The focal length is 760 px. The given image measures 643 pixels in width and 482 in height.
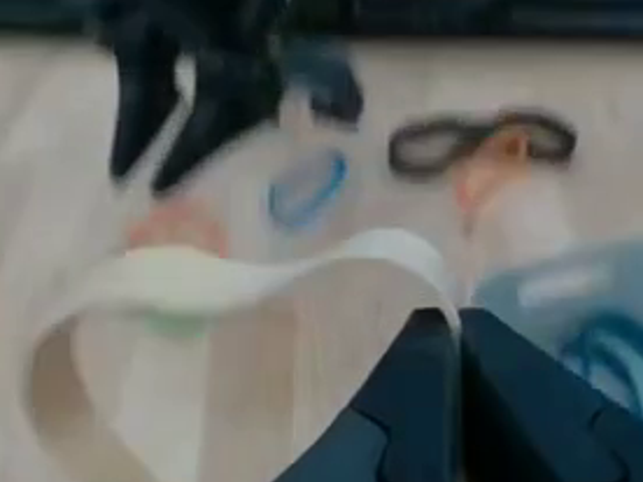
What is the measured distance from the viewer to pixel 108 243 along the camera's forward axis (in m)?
0.501

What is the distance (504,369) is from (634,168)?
51.2 cm

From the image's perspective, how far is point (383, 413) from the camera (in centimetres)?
7.4

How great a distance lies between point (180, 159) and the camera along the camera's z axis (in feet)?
1.301

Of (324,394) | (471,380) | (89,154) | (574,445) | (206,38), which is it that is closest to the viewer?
(574,445)

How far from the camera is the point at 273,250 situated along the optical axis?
0.495m

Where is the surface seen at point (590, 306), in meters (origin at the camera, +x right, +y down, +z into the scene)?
(0.152, 0.037, 0.418)

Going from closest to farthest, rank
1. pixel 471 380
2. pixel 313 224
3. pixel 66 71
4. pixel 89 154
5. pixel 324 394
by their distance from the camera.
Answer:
1. pixel 471 380
2. pixel 324 394
3. pixel 313 224
4. pixel 89 154
5. pixel 66 71

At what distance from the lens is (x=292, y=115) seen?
586 millimetres

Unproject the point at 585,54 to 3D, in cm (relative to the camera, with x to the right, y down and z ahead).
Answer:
(23.4, -16.4, 64.2)

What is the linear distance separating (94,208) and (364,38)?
280 mm

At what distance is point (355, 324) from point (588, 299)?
0.136 metres

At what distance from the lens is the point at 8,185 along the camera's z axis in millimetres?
536

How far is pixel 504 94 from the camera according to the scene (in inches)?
23.78

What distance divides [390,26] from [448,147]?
154 millimetres

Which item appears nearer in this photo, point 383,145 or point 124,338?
point 124,338

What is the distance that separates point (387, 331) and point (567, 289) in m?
0.109

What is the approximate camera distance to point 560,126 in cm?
56.2

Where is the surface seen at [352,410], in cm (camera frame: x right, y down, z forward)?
(0.3, 1.7, 7.5)

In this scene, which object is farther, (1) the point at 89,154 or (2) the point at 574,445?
(1) the point at 89,154

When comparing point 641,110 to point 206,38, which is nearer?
point 206,38

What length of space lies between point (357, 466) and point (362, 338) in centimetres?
38.9

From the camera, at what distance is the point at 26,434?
413 mm
